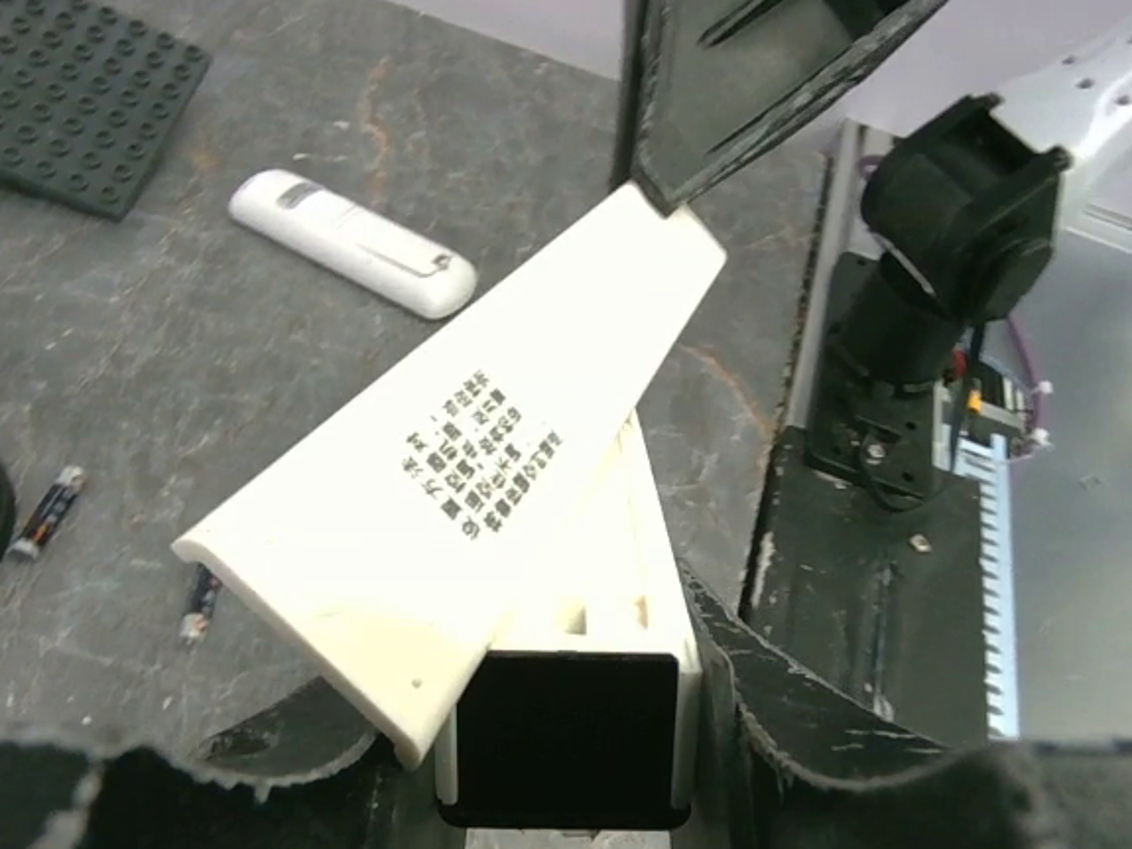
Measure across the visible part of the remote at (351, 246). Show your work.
Real span ≈ 3.9 cm
Endpoints: (338, 273), (369, 211)
Apparent span = √((369 − 338)² + (273 − 211)²) = 69 px
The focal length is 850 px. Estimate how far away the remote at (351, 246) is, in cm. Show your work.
Depth = focal length × real span / apparent span = 850 × 3.9 / 69 = 48.0 cm
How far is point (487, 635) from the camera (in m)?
0.092
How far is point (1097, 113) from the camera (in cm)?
38.0
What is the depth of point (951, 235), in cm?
39.3
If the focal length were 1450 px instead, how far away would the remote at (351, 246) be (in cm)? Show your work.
Depth = focal length × real span / apparent span = 1450 × 3.9 / 69 = 82.0 cm
